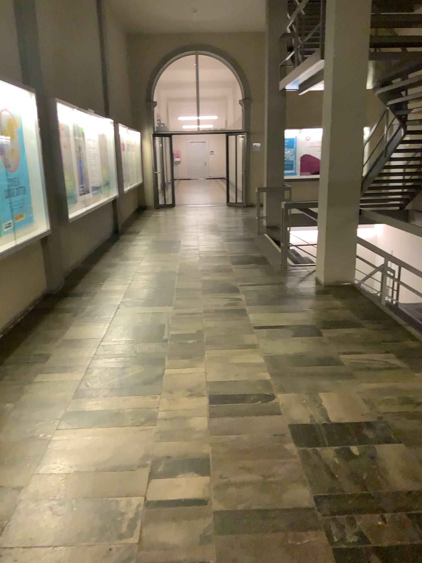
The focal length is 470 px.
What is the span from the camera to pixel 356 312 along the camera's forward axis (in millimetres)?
4543

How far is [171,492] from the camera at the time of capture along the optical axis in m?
2.15

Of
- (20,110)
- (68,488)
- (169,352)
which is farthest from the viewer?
(20,110)

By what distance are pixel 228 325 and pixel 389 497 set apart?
233cm

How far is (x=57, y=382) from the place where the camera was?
325cm

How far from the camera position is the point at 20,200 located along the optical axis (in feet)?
14.5

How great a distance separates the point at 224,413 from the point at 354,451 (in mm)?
779

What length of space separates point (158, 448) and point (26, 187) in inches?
120

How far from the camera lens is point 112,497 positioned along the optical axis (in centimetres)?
213

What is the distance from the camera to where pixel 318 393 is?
3.03 metres

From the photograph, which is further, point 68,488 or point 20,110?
point 20,110

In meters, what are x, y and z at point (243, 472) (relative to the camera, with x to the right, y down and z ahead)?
(0.17, 0.96, 2.27)

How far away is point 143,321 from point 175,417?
5.68ft

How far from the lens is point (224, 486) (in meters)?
2.18

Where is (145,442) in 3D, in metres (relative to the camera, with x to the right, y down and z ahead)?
(-0.36, 0.91, 2.56)

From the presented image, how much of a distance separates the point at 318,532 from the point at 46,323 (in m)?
3.26

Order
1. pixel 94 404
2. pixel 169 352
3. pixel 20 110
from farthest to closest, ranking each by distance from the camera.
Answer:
pixel 20 110 → pixel 169 352 → pixel 94 404

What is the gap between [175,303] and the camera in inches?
192

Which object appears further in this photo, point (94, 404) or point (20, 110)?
point (20, 110)

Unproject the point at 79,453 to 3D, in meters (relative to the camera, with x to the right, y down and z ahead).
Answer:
(-0.69, 0.94, 2.46)

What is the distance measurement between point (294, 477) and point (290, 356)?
4.70ft

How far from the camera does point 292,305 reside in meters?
4.77
